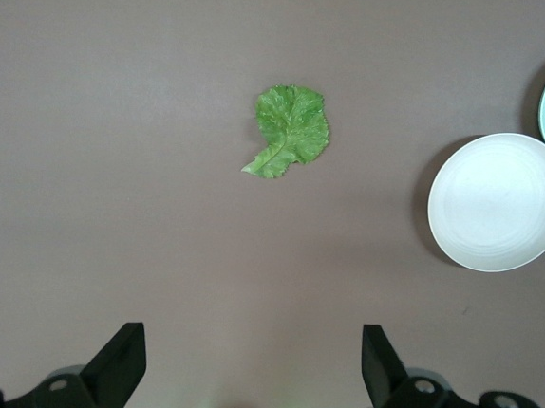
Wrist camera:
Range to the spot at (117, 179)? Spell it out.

six hundred twenty-two millimetres

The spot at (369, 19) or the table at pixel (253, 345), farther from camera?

the table at pixel (253, 345)

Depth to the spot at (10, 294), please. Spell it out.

six hundred sixty-eight millimetres

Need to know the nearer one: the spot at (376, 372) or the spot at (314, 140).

the spot at (376, 372)

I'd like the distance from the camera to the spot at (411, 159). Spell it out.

five hundred ninety-eight millimetres

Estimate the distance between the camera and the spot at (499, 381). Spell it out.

six hundred sixty-four millimetres

